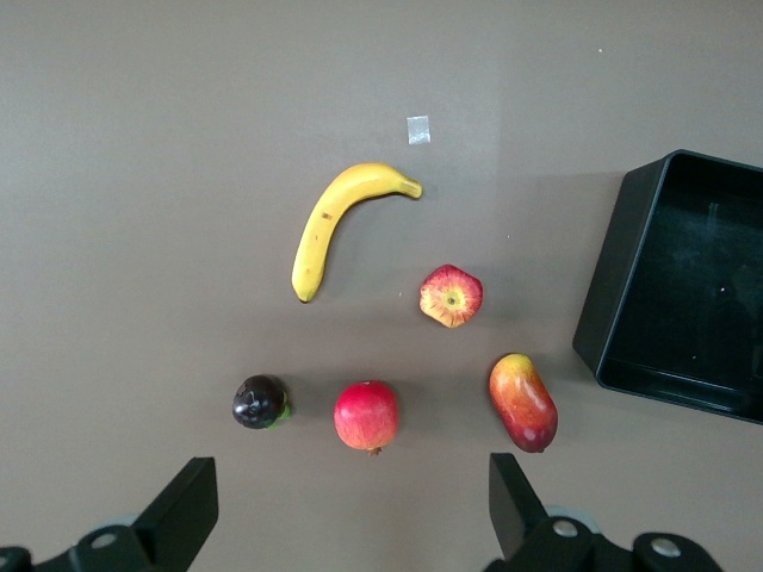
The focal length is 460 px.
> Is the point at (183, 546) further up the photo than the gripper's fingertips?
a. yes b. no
b
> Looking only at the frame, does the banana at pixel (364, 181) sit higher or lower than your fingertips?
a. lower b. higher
b
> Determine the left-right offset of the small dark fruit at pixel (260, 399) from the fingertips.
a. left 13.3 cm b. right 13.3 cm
a
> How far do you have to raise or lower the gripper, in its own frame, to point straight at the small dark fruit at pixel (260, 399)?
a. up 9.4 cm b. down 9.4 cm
b
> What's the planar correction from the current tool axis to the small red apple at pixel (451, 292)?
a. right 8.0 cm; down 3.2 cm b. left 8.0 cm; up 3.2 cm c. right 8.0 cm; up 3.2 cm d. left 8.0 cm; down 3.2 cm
c
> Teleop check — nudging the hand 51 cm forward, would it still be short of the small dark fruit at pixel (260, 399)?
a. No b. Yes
a
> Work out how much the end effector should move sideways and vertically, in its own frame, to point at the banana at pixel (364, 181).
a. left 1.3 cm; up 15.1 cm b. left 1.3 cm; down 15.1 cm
a
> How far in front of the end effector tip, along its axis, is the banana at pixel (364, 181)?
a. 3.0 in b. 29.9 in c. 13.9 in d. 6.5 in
c
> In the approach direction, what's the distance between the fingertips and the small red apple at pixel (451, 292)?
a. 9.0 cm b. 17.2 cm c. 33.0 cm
c
